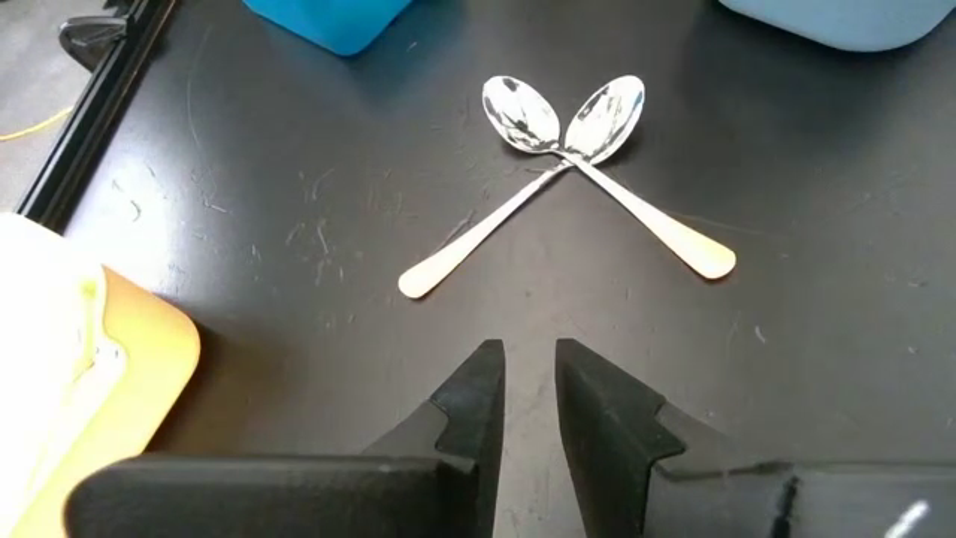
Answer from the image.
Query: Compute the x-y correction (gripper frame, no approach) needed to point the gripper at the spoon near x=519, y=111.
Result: Right 1.0 cm / up 4.8 cm
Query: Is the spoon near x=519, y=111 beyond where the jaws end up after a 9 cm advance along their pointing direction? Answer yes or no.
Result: Yes
